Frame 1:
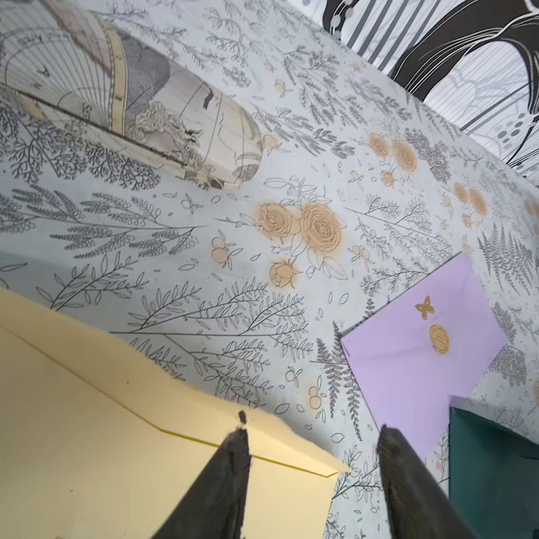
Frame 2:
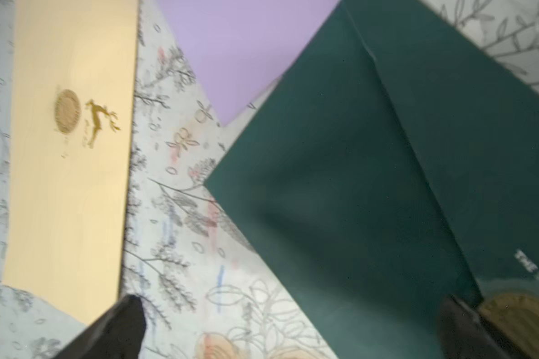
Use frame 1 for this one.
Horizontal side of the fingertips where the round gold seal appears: right
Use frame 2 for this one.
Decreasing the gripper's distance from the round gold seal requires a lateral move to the right.
